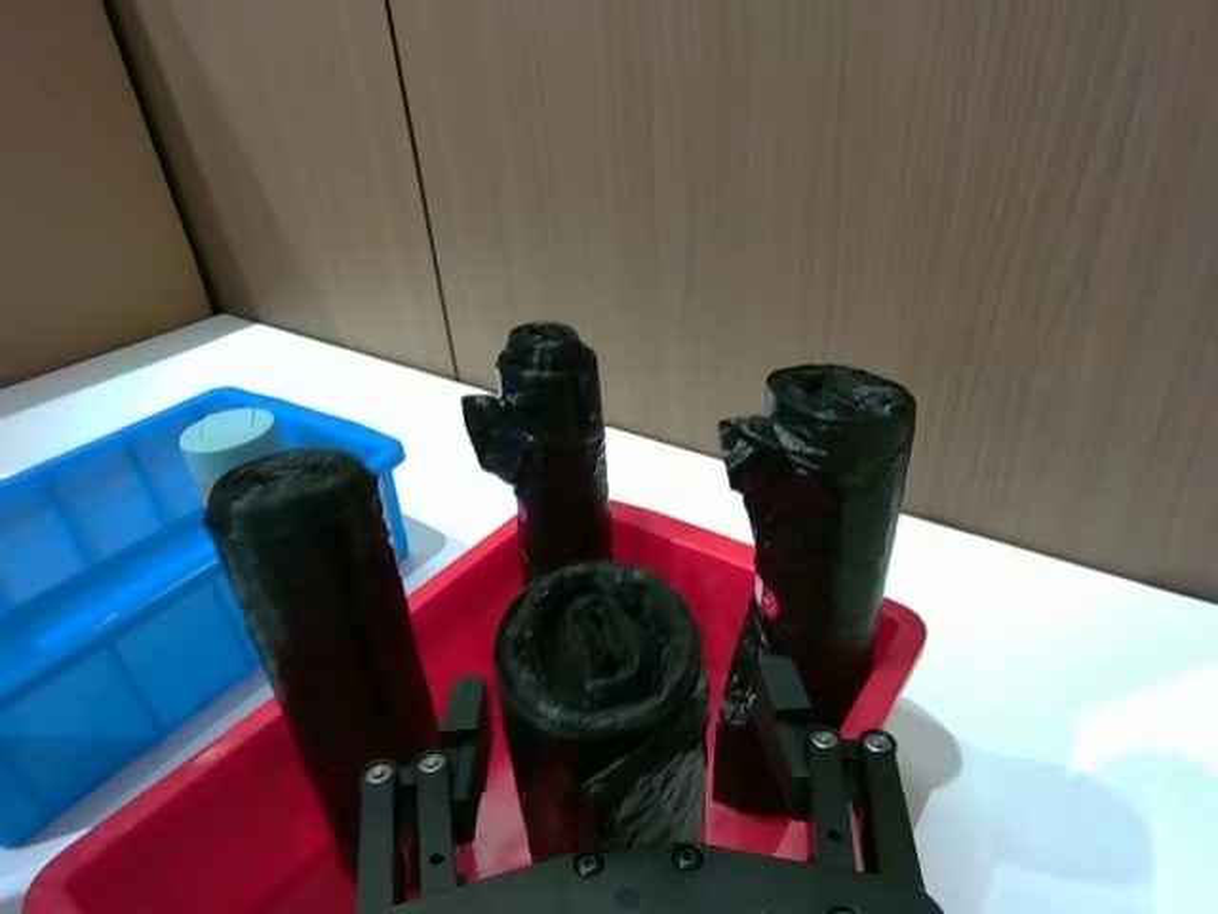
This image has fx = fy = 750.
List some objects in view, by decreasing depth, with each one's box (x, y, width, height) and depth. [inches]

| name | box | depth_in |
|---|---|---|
| blue plastic basket | [0, 388, 407, 457] | 11.8 |
| black plastic bag roll | [462, 322, 149, 259] | 11.1 |
| red plastic tray | [25, 505, 900, 409] | 9.8 |
| black plastic bag roll | [714, 366, 201, 447] | 8.5 |
| black plastic bag roll | [206, 449, 232, 417] | 7.7 |
| black plastic bag roll | [495, 562, 215, 299] | 5.4 |

